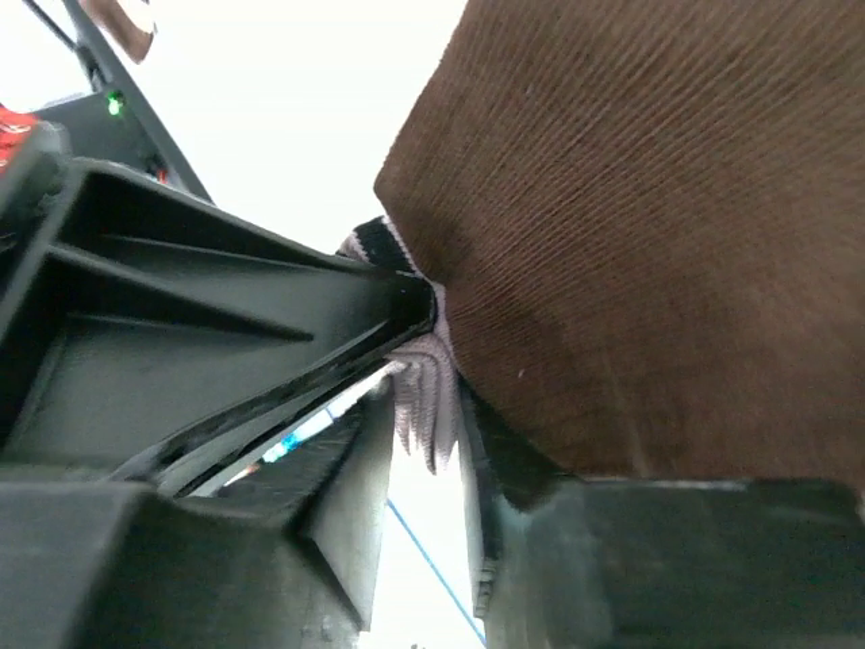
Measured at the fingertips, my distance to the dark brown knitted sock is 8.9 cm.
